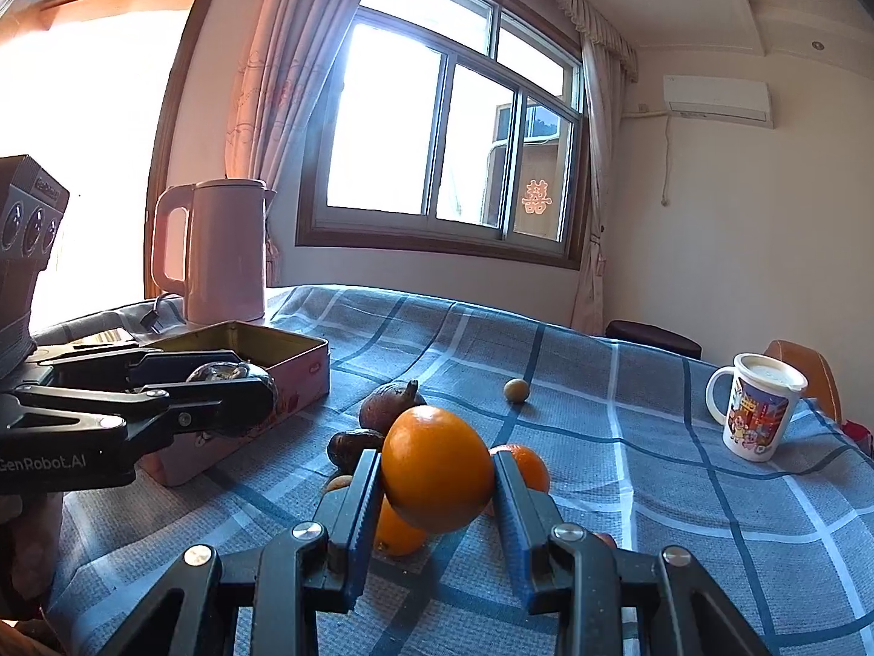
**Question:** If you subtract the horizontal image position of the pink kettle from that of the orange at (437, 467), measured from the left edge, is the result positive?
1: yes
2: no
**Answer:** 1

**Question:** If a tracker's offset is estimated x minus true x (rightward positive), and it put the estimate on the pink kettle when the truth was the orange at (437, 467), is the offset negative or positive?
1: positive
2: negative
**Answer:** 2

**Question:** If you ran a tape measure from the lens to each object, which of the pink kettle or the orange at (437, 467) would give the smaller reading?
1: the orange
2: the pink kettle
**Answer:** 1

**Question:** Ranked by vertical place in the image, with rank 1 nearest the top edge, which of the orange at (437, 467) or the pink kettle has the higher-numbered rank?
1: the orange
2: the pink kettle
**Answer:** 1

